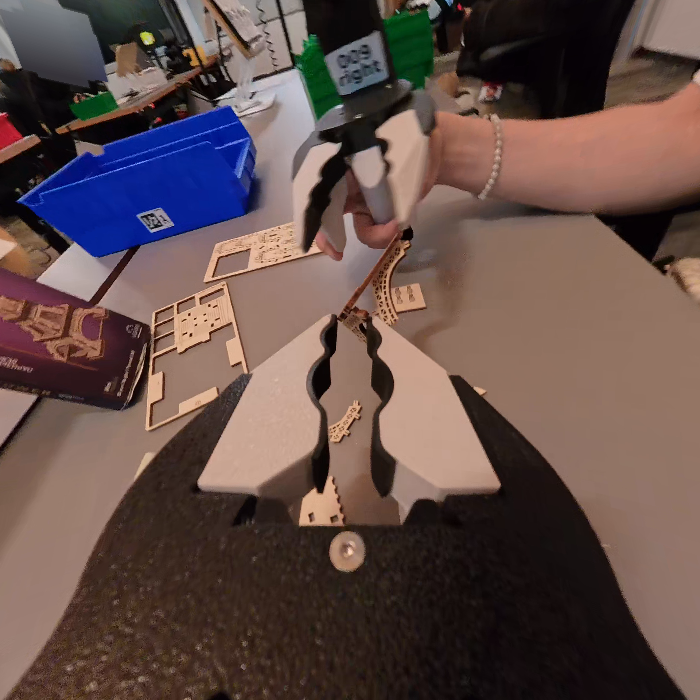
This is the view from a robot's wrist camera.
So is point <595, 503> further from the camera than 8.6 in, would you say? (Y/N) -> N
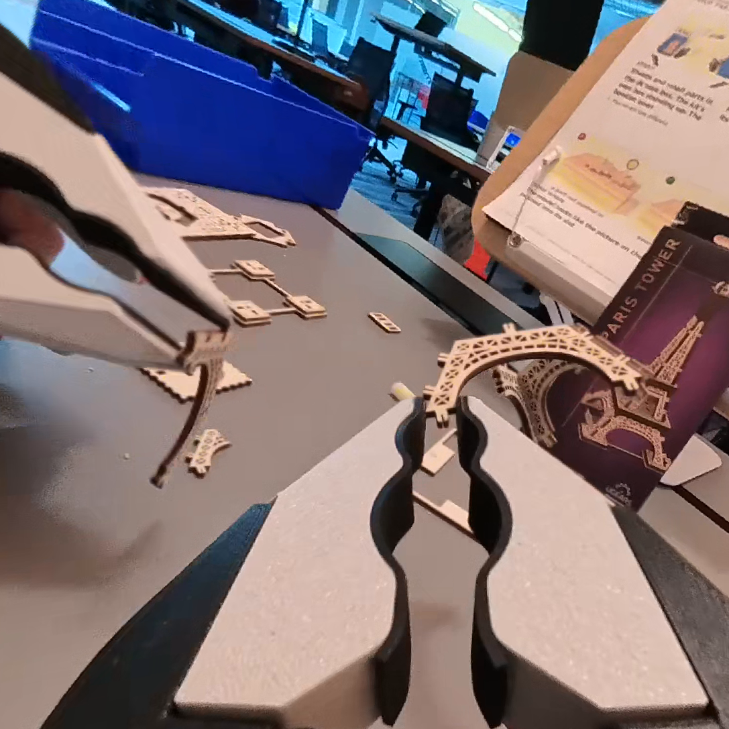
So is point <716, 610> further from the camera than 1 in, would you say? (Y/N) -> Y
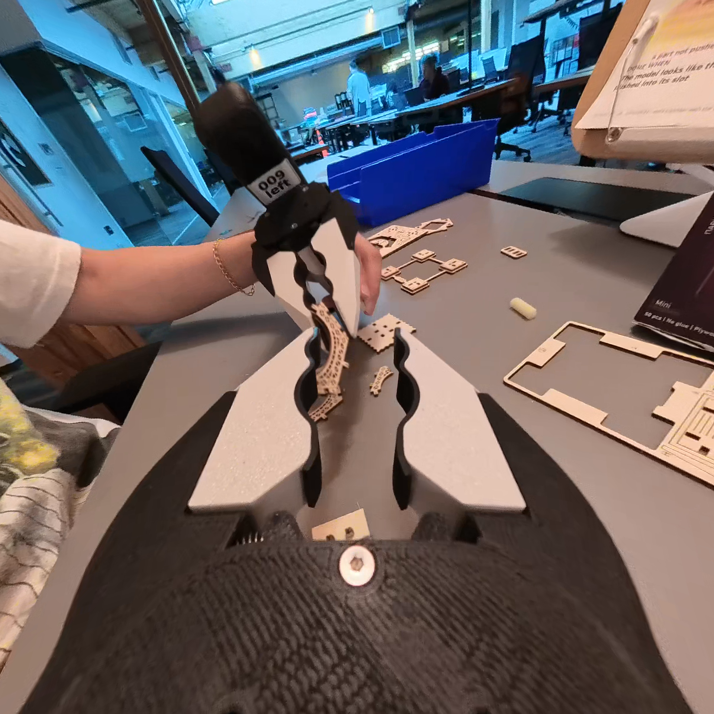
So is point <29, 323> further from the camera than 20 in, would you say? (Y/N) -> N
